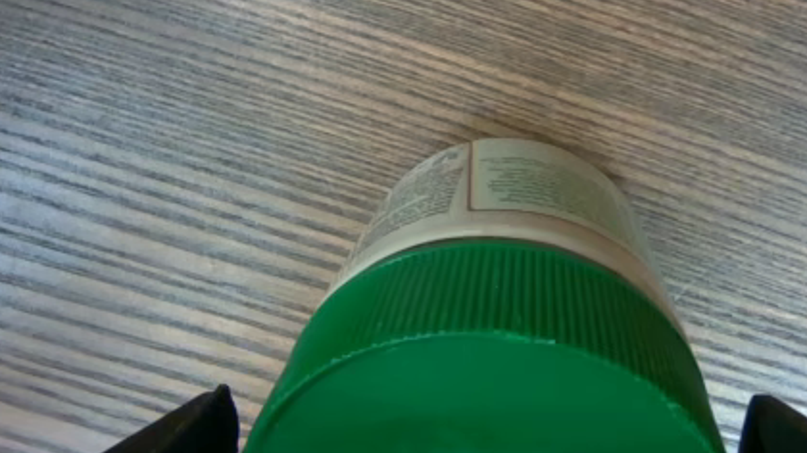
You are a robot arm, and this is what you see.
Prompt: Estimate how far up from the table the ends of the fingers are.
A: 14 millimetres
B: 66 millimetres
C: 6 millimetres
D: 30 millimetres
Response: B: 66 millimetres

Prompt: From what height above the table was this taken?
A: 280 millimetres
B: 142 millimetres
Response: B: 142 millimetres

